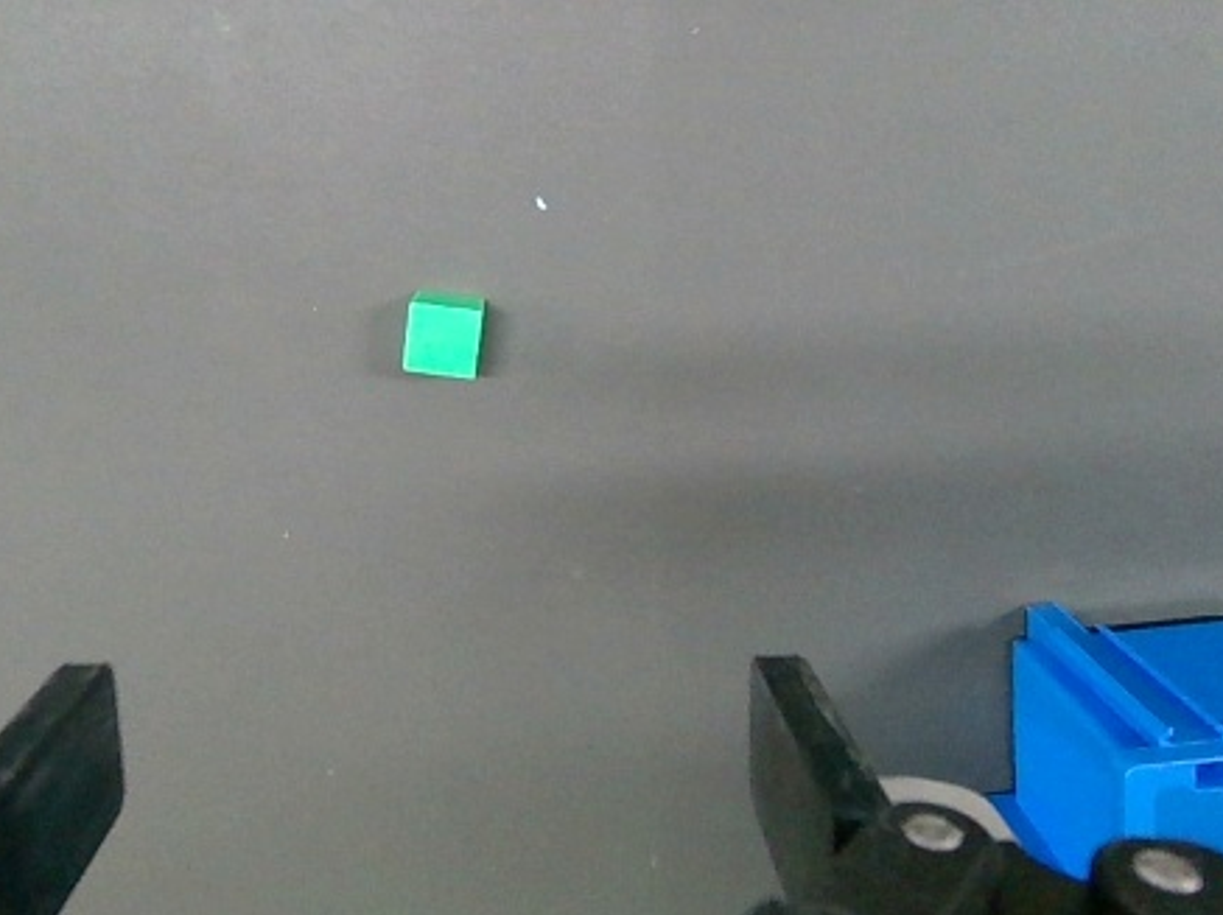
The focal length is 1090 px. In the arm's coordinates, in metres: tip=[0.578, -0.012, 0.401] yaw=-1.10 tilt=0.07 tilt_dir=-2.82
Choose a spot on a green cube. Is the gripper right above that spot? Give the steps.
Green cube: at (446, 323)
Going straight down, the gripper lands at: (495, 315)
Gap right in the image ≈ -0.025 m
Gap up in the image ≈ 0.000 m
Image right, in the arm's axes = (cos(yaw), sin(yaw)) = (cos(-1.10), sin(-1.10)) = (0.454, -0.891)
Image up, in the arm's axes = (-sin(yaw), cos(yaw)) = (0.891, 0.454)
Move = gap right × image right + gap up × image up = -0.025 × (0.454, -0.891) + 0.000 × (0.891, 0.454) = (-0.011, 0.022) m
Target = tip + move = (0.578, -0.012) + (-0.011, 0.022) = (0.567, 0.010) m
Distance to move = √((-0.011)² + 0.022²) = 0.025 m
Lined up (within 0.02 m)? 0.025 ≥ 0.02, so no
